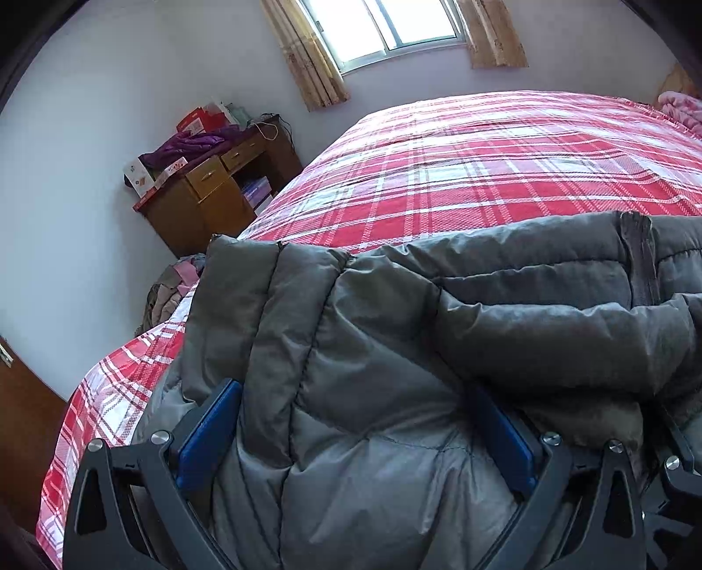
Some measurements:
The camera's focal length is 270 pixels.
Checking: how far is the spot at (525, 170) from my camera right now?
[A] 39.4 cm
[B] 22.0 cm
B
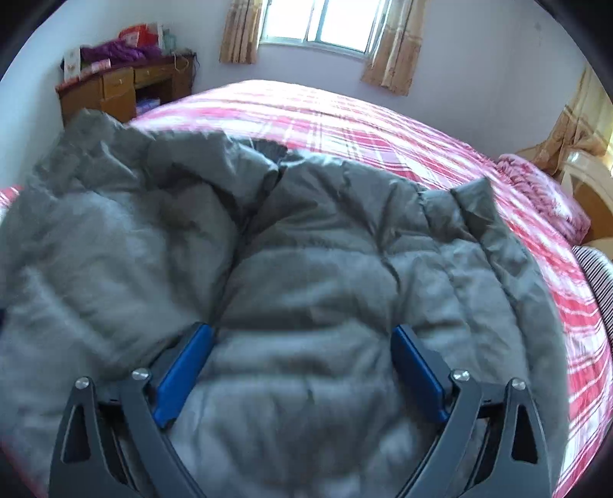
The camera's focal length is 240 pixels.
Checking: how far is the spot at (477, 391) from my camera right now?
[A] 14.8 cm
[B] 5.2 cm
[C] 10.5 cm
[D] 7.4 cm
B
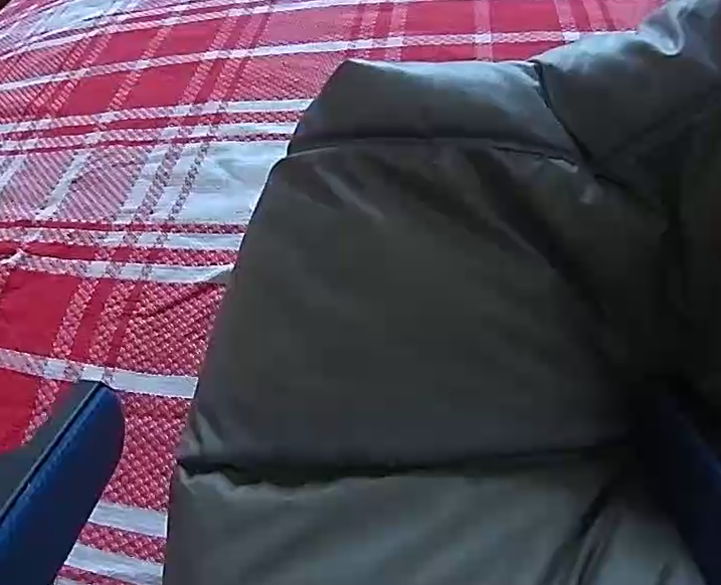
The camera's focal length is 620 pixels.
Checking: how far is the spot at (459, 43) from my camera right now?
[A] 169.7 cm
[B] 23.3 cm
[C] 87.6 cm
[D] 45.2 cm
B
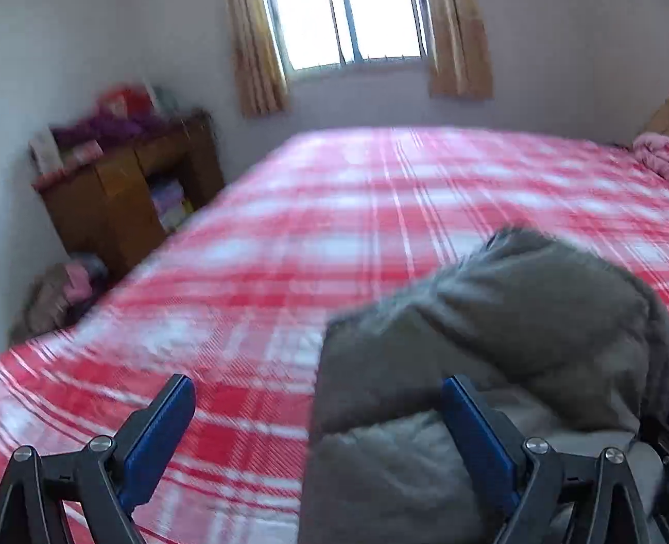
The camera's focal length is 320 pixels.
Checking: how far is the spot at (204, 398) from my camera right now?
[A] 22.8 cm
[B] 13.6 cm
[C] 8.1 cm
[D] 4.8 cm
A
